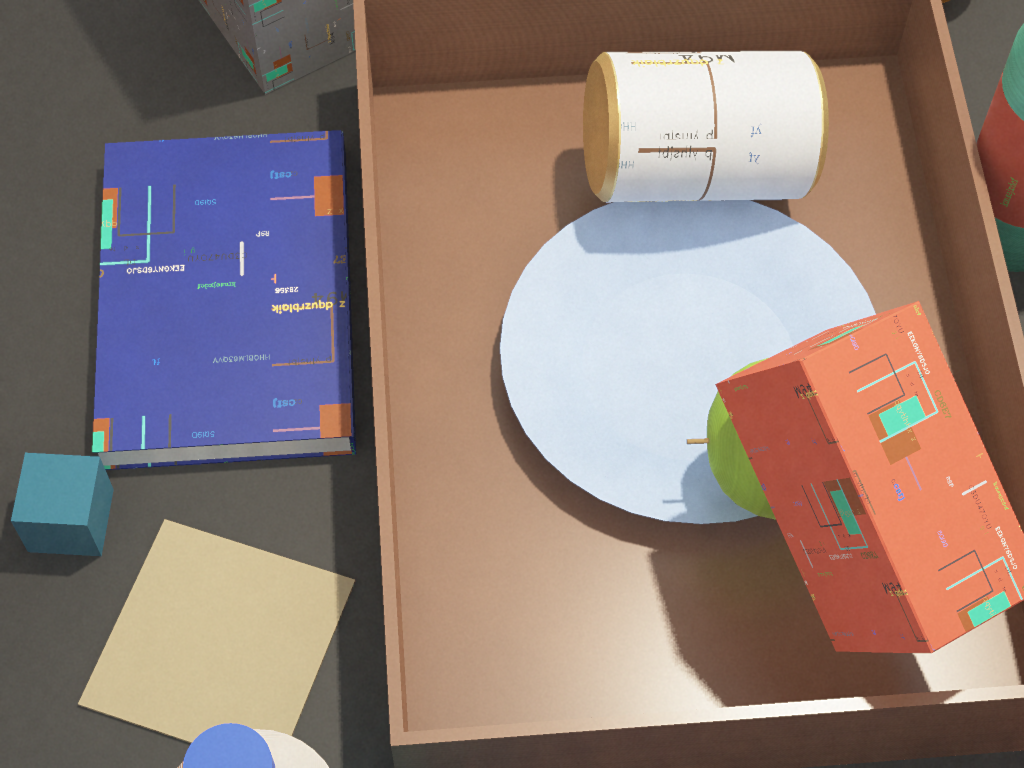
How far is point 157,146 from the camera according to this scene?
983 millimetres

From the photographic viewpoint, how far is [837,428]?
738 millimetres

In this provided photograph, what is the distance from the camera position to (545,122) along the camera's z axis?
1012mm

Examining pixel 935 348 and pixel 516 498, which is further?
pixel 516 498

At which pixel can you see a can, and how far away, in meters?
(704, 126), 0.907 meters

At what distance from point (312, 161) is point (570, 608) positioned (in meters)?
0.277

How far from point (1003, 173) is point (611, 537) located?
26.0 centimetres

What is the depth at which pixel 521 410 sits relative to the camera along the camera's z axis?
0.905 metres

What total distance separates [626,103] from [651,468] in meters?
0.176

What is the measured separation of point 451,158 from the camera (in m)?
1.000

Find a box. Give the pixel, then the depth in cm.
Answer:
(880, 484), 74.1 cm

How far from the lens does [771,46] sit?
3.344ft

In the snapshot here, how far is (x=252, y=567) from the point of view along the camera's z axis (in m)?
0.887

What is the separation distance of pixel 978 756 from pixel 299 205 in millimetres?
429

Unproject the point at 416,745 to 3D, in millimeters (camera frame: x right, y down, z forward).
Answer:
(-39, 149, 772)

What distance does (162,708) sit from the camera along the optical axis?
0.853 metres

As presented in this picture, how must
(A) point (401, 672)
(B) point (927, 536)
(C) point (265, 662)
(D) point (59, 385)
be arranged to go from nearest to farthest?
1. (B) point (927, 536)
2. (A) point (401, 672)
3. (C) point (265, 662)
4. (D) point (59, 385)

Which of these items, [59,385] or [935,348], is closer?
[935,348]

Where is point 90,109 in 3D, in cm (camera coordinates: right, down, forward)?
(-22.9, -14.9, 101.9)
